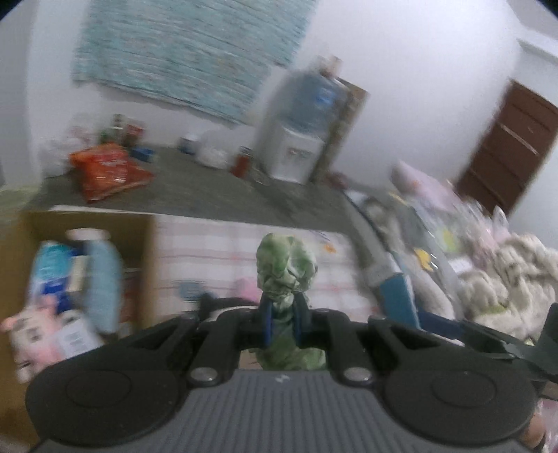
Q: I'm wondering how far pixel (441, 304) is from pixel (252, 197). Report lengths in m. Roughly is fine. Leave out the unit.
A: 1.2
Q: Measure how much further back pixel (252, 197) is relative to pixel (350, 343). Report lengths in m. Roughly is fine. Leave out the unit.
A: 1.4
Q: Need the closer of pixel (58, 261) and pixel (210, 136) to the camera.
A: pixel (58, 261)
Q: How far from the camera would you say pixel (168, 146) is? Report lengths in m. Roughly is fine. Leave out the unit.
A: 1.6
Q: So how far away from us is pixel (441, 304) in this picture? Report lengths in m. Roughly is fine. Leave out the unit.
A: 0.5
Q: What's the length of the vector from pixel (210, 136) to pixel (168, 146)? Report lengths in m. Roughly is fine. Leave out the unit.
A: 0.3
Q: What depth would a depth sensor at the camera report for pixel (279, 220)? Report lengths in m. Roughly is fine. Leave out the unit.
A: 1.4
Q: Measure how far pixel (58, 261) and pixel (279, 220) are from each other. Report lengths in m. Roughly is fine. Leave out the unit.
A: 1.2
